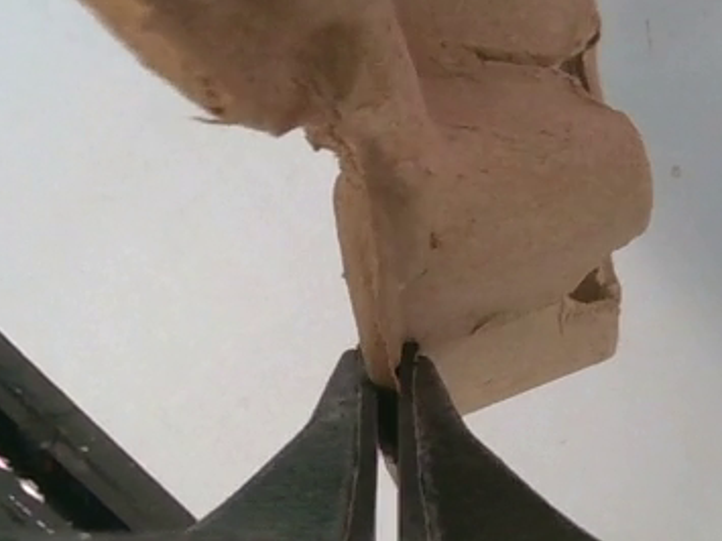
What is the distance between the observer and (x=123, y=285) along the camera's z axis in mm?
358

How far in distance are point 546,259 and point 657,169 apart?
253mm

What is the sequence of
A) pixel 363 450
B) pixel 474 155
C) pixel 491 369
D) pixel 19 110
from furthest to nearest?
1. pixel 19 110
2. pixel 491 369
3. pixel 474 155
4. pixel 363 450

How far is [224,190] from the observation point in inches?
14.05

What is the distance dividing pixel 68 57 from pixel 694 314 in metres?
0.281

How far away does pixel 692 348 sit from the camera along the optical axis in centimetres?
37.8

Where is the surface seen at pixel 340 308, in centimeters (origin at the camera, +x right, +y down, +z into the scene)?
(-0.8, 1.6, 36.6)

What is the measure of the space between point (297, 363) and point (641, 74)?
7.42 inches

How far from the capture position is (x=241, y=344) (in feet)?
1.192

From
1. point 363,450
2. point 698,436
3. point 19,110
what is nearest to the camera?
point 363,450

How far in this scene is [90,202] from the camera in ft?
1.160

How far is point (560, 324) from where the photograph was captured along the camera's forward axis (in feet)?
0.530

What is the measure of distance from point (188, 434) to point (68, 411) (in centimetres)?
4.9

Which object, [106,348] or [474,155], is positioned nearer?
[474,155]

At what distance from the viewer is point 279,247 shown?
1.184ft

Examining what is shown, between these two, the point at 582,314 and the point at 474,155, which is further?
the point at 582,314

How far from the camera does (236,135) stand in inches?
13.98

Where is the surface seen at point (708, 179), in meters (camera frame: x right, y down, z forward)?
(0.150, -0.039, 0.372)

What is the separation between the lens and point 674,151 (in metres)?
0.369

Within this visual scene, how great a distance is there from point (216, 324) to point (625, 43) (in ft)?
0.677

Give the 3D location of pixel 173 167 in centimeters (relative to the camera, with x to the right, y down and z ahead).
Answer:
(-7.4, -4.1, 35.5)

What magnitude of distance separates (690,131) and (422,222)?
0.288 meters

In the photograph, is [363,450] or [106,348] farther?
[106,348]
